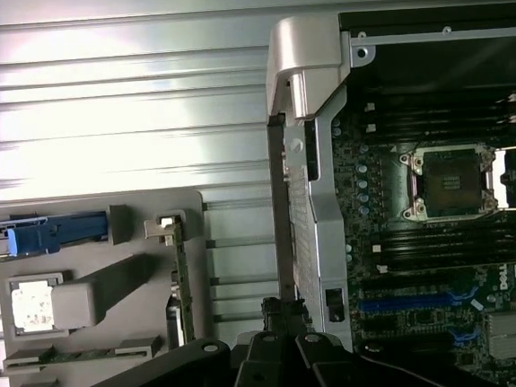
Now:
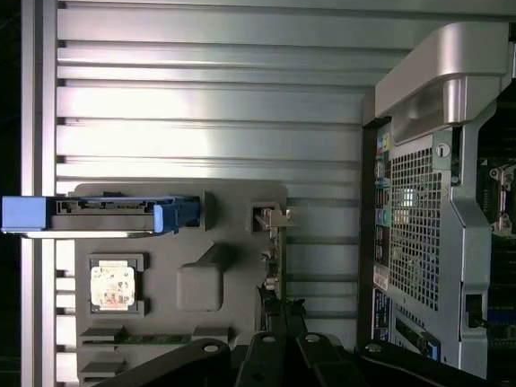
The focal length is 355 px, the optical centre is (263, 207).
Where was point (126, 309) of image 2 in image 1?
[50, 328]
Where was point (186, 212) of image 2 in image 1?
[74, 229]
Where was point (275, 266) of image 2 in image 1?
[175, 273]
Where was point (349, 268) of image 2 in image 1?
[274, 267]
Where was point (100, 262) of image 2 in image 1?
[21, 285]
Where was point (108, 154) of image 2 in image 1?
[22, 177]
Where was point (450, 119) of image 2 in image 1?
[297, 114]
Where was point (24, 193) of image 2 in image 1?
out of view
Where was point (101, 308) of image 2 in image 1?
[26, 330]
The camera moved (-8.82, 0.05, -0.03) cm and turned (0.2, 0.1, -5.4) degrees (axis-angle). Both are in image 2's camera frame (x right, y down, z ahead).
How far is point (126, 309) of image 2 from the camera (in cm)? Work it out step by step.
Same point in image 1: (50, 328)
Lens distortion: small
With the camera's turn undone = (50, 328) rotated by (-0.2, -0.1, 5.4) degrees = (38, 309)
Disparity in x = 38 − 126 = -88 px
Pixels from centre = 38 − 263 = -225 px
Depth = (focal length × move right − pixels from centre × move ahead) / disparity = (355 × (-8.82) − (-225) × (-0.03)) / (-88) = (-3131.1 − 6.75) / (-88) = -3137.85 / (-88) = 35.7 cm
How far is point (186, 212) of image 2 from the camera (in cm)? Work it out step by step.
Same point in image 1: (74, 229)
Lens distortion: small
With the camera's turn undone = (74, 229) rotated by (-0.2, -0.1, 5.4) degrees = (72, 212)
Disparity in x = 72 − 186 = -114 px
Pixels from centre = 72 − 263 = -191 px
Depth = (focal length × move right − pixels from centre × move ahead) / disparity = (355 × (-8.82) − (-191) × (-0.03)) / (-114) = (-3131.1 − 5.73) / (-114) = -3136.83 / (-114) = 27.5 cm
